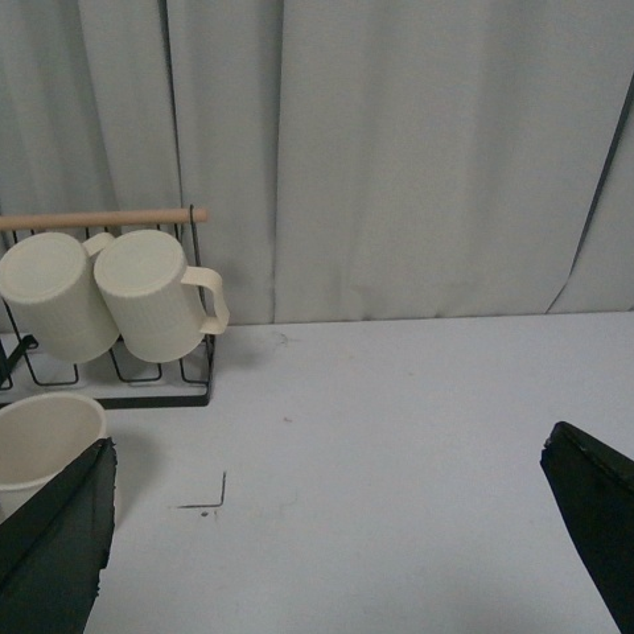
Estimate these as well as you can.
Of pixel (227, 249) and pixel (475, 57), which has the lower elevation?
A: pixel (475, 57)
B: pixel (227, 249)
B
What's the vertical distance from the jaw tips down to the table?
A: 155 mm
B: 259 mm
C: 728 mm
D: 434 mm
B
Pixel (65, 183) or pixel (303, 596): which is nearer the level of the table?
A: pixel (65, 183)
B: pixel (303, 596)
B
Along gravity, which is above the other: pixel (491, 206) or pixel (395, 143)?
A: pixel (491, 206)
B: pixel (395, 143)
B
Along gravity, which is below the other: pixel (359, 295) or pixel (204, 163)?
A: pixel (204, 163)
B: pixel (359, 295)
B
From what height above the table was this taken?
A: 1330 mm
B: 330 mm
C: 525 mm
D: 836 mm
B
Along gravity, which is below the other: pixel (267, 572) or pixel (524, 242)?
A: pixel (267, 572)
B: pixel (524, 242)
A
